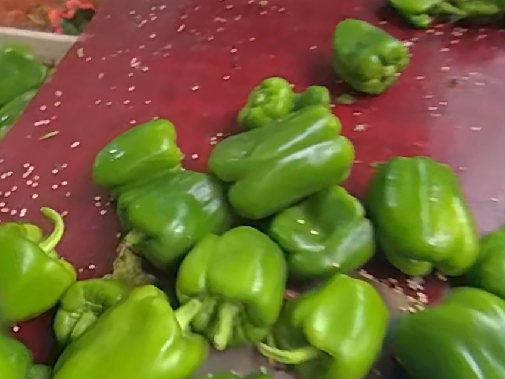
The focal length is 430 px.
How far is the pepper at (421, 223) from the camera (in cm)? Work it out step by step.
Endpoints: (421, 155), (421, 275)
Actual span ≈ 10.5 cm
Apparent span = 275 - 155 = 120 px
Distance from the camera = focal length × actual span / apparent span = 430 × 10.5 / 120 = 37.6 cm
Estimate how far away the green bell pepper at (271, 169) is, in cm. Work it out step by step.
Endpoints: (228, 199), (351, 143)
Actual span ≈ 12.2 cm
Apparent span = √((351 - 228)² + (199 - 143)²) = 135 px
Distance from the camera = focal length × actual span / apparent span = 430 × 12.2 / 135 = 38.9 cm
